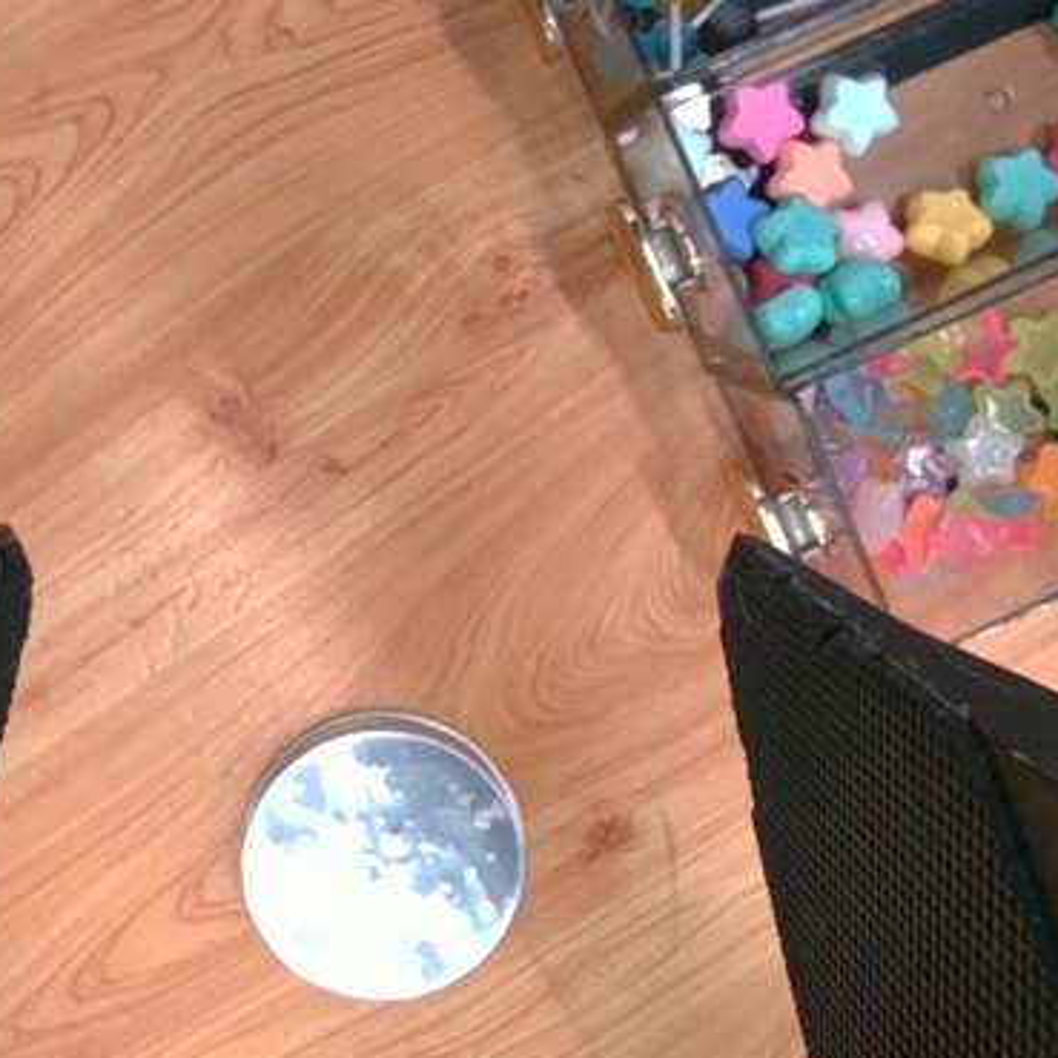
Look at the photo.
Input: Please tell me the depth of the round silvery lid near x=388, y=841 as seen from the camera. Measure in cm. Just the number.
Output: 36.9
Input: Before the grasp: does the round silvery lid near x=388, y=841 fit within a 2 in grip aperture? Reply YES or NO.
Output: NO.
